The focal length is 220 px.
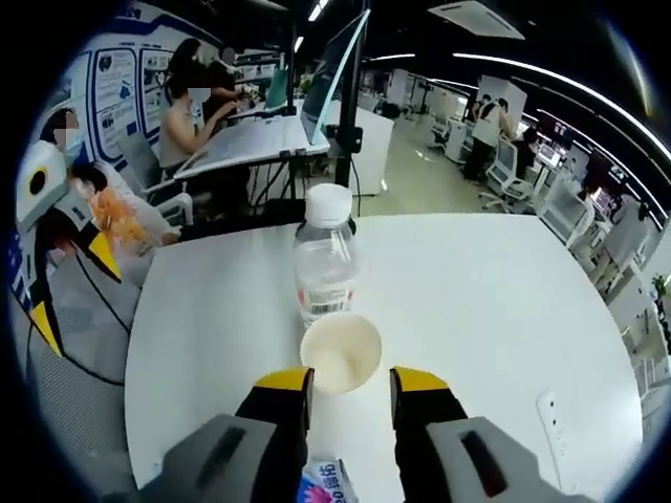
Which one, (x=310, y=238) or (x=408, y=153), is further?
(x=408, y=153)

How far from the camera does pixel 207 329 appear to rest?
241mm

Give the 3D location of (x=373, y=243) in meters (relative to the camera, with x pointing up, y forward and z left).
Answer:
(0.034, 0.387, -0.048)

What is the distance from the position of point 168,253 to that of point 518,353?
63.9 cm

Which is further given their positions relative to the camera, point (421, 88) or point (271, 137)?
point (421, 88)

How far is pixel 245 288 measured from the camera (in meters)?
0.295

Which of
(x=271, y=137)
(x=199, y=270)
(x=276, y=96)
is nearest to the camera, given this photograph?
(x=199, y=270)

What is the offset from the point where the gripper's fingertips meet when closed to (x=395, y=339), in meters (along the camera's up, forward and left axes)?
(-0.041, 0.137, -0.051)

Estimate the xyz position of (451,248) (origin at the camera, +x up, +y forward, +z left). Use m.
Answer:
(0.028, 0.403, -0.207)

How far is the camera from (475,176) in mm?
2591

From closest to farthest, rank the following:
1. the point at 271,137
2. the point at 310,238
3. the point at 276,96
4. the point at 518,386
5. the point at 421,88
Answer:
the point at 310,238, the point at 518,386, the point at 271,137, the point at 276,96, the point at 421,88

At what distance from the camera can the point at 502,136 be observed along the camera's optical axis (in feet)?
6.483

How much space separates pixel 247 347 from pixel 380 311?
0.177m

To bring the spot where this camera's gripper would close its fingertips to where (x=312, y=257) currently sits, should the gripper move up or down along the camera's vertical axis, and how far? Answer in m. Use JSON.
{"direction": "up", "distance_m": 0.060}

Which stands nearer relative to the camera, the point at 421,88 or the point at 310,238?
the point at 310,238

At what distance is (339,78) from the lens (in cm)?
22.6

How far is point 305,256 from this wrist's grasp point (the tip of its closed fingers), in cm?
8.6

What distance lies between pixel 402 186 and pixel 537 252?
6.568 ft

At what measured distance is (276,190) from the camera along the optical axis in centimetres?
158.6

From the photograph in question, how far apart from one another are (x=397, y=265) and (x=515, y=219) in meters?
0.522

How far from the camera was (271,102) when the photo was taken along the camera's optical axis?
0.937m

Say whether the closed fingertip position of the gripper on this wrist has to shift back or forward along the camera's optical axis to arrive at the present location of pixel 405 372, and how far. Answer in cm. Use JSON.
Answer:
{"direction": "back", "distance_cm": 3.4}

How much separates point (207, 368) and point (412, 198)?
2215 millimetres

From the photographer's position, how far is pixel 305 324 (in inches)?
9.82

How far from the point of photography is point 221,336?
0.238m

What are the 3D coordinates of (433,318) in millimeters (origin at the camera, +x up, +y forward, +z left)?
(-78, 290, -123)

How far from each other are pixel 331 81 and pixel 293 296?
313mm
